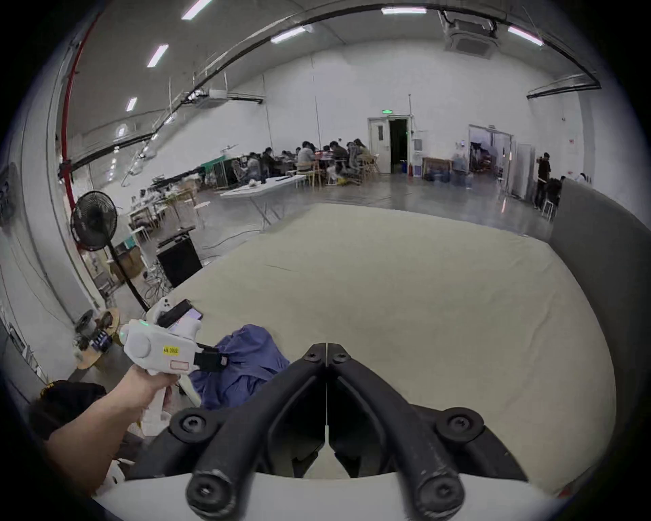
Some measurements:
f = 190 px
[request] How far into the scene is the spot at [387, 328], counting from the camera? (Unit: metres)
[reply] About 0.506 m from the camera.
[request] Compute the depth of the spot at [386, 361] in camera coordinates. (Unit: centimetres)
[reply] That's 42.1 cm.
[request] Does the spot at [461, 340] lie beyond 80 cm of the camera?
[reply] no
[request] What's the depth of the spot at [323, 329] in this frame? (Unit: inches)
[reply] Maybe 20.7 in.
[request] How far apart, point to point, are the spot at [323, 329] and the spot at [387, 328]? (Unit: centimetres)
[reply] About 18.3 cm, straight-line.
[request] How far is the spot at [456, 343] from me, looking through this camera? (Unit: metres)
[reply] Close to 0.422 m.
